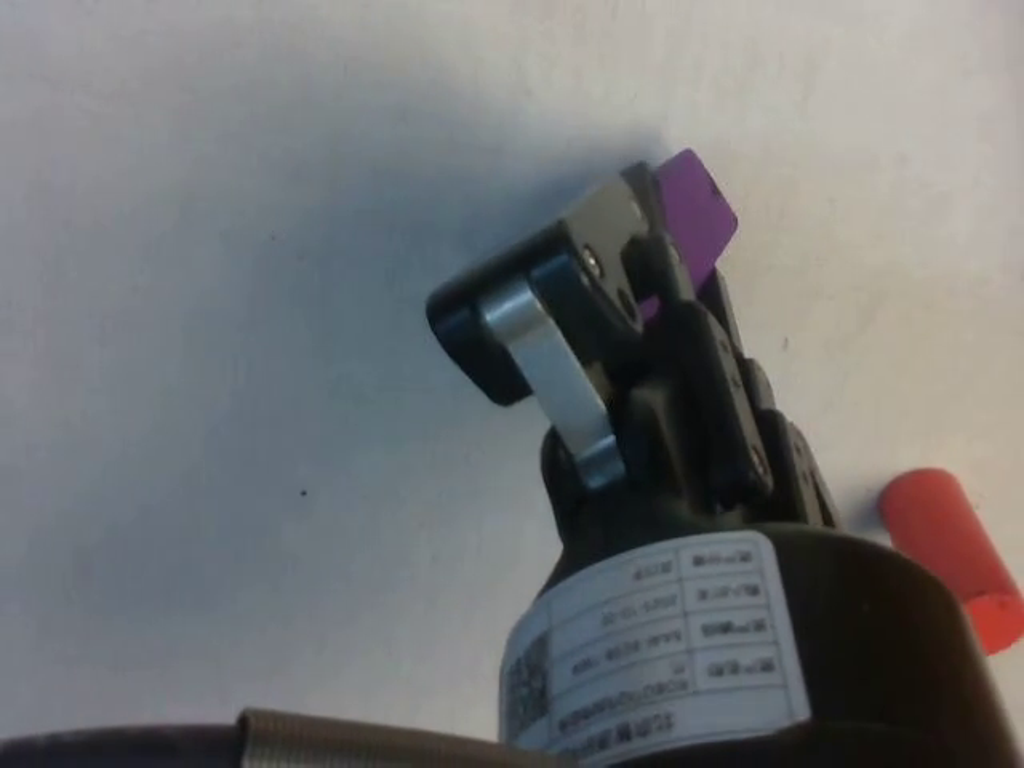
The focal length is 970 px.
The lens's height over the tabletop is ten inches.
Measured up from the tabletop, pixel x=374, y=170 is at zero inches.
